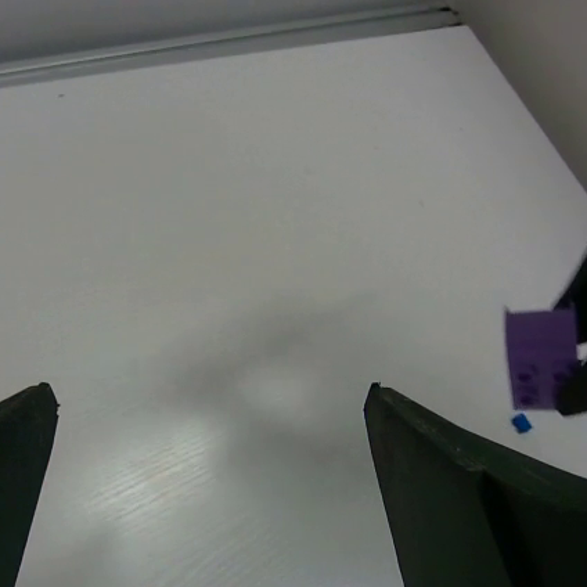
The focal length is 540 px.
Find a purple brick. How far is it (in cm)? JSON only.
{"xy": [542, 338], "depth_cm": 26.6}
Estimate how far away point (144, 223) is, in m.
0.436
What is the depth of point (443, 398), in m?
0.478
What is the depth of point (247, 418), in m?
0.405
